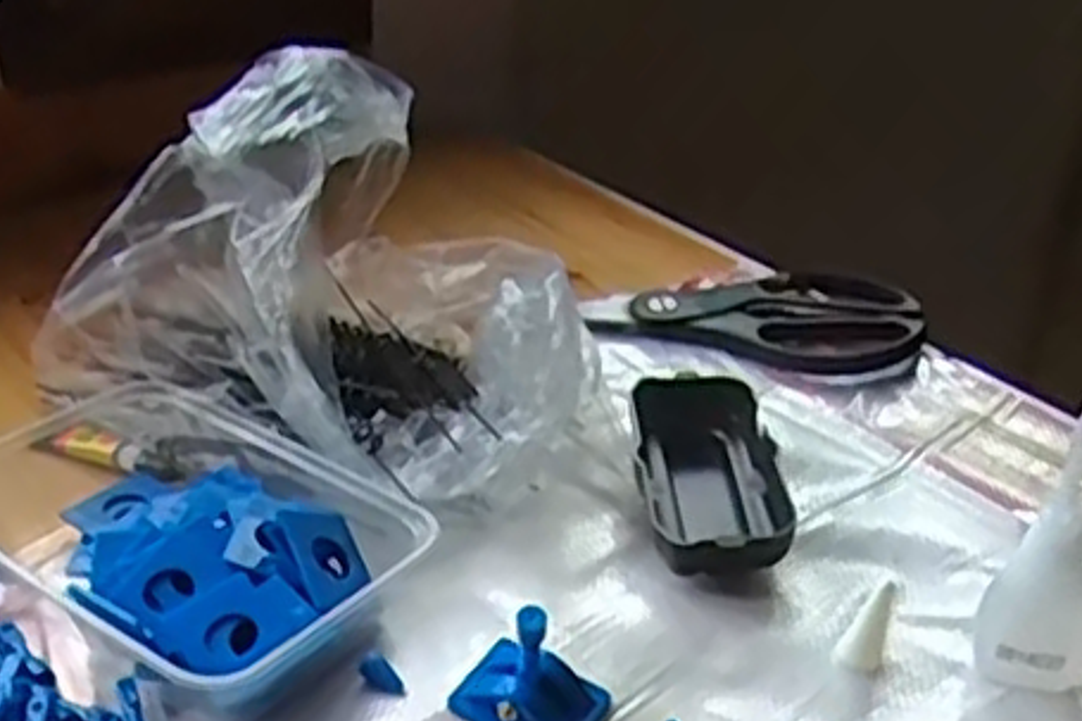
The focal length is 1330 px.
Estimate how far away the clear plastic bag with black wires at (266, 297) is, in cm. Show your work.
Edge pixels: (68, 269), (613, 421)
True size ~ 24.0 cm
Size in the image = sqrt((613 - 68)**2 + (421 - 269)**2) = 566 px
Distance = focal length * true size / size in the image = 1330 * 24.0 / 566 = 56.4 cm
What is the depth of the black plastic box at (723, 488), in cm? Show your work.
Edge pixels: (712, 376), (712, 574)
True size ~ 7.8 cm
Size in the image = 574 - 376 = 198 px
Distance = focal length * true size / size in the image = 1330 * 7.8 / 198 = 52.4 cm
